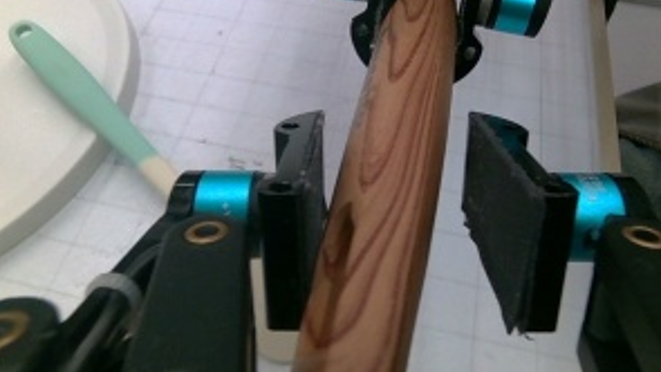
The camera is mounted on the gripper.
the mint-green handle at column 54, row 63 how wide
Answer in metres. around 0.017 metres
